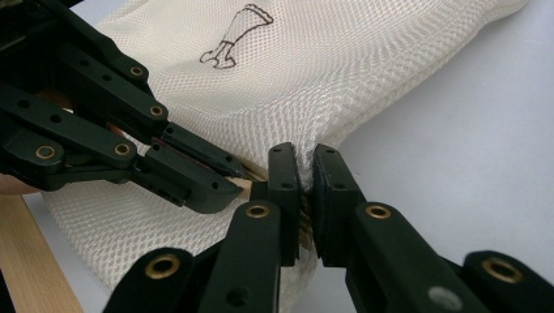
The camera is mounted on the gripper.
Of the point at x=133, y=31 and the point at x=43, y=77, the camera is closer to the point at x=43, y=77.
Comparing how far the point at x=350, y=13 and the point at x=282, y=180 are from the camera, the farther is the point at x=350, y=13.
Seen from the camera, the point at x=365, y=97 lies at a depth of 0.119 metres.
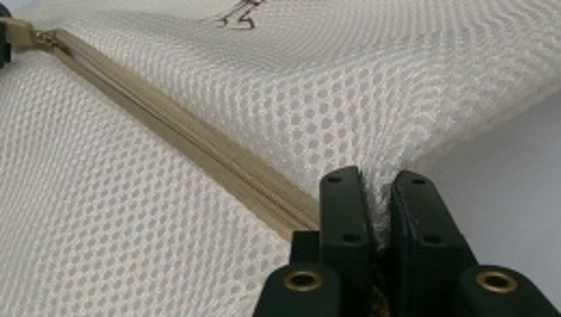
Of the point at x=350, y=139 and the point at x=421, y=218, the camera is closer to the point at x=421, y=218.
Comparing how far the point at x=443, y=180 and the point at x=29, y=63 are from the camera, the farther is the point at x=29, y=63.
Seen from the camera, the point at x=130, y=139 lies at a depth of 0.177 metres.
